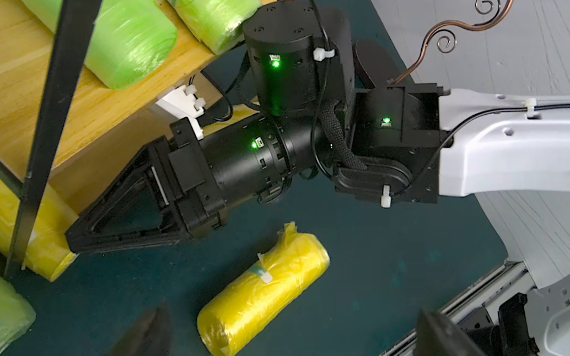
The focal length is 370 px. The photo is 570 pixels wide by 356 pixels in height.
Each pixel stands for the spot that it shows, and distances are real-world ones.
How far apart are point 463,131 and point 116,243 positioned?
24.1 centimetres

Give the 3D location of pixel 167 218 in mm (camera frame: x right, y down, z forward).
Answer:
(-78, 23, 257)

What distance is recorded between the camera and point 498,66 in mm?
710

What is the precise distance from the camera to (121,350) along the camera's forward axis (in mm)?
83

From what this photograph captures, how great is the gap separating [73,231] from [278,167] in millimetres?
149

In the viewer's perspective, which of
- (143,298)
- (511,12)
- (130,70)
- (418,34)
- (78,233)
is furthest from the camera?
(418,34)

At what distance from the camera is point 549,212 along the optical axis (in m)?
0.68

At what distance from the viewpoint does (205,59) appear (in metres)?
0.26

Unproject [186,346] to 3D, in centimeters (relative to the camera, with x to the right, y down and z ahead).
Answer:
(-8.6, 13.6, 35.4)

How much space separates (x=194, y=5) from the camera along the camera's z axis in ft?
0.78

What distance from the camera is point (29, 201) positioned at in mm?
183

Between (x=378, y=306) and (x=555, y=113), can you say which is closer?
(x=555, y=113)

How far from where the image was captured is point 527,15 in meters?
0.66

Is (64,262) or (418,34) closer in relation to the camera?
(64,262)

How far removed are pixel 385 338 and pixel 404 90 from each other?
32.4 centimetres

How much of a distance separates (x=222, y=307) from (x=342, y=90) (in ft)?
0.70

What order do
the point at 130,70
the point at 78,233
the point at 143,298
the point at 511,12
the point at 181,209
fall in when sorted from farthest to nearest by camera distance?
the point at 511,12
the point at 143,298
the point at 78,233
the point at 181,209
the point at 130,70

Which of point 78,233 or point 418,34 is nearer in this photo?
point 78,233

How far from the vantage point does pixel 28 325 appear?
10.68 inches

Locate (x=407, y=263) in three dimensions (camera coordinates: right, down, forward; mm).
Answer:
(178, 111, 554)

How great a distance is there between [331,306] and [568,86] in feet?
1.84

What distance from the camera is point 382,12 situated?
35.50 inches

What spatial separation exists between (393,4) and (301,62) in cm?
78.1
